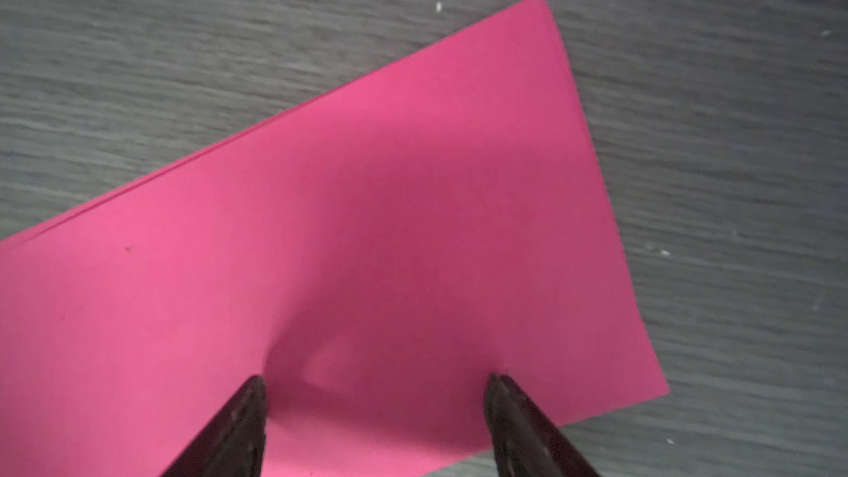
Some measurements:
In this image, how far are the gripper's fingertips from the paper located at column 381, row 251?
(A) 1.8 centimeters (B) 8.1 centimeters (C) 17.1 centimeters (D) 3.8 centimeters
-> (D) 3.8 centimeters
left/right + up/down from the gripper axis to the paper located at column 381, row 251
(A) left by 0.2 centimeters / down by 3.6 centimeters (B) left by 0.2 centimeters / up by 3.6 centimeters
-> (B) left by 0.2 centimeters / up by 3.6 centimeters
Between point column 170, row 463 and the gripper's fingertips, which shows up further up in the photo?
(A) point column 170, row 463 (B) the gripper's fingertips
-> (B) the gripper's fingertips
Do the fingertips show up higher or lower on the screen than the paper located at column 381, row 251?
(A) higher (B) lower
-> (B) lower
